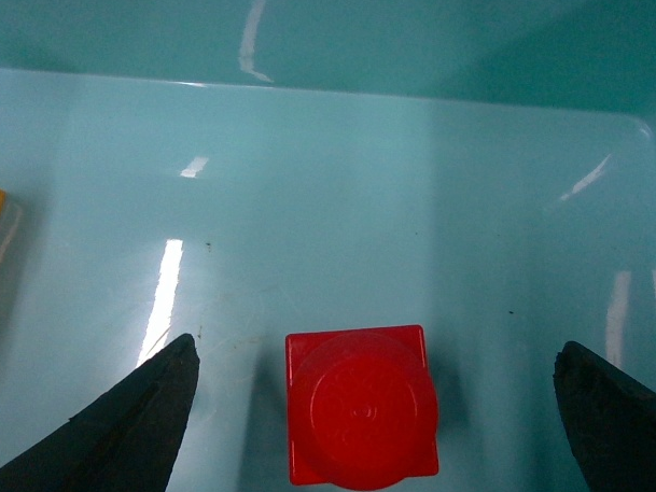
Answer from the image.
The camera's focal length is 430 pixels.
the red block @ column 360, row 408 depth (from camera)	0.072 m
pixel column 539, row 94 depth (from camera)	0.144 m
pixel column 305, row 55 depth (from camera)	0.142 m
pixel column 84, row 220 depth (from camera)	0.138 m
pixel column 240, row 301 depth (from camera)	0.130 m
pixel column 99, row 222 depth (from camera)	0.138 m
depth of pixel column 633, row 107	0.144 m
